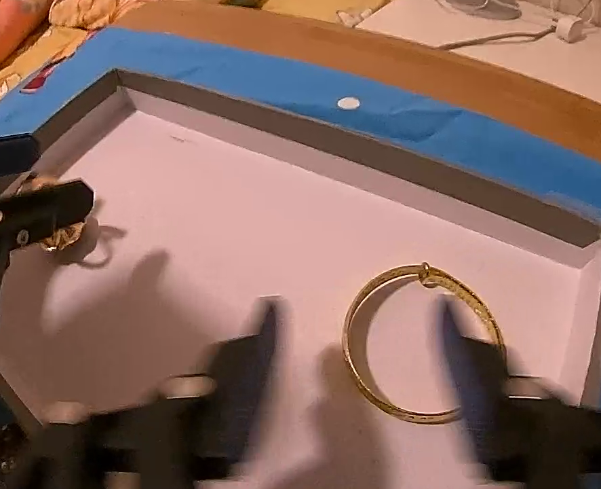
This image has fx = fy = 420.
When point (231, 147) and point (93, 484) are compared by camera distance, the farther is point (231, 147).
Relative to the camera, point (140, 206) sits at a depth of 20 cm.
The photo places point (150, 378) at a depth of 15 cm.
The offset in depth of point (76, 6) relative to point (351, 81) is 52 cm.
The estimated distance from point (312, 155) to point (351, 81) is 8 cm.
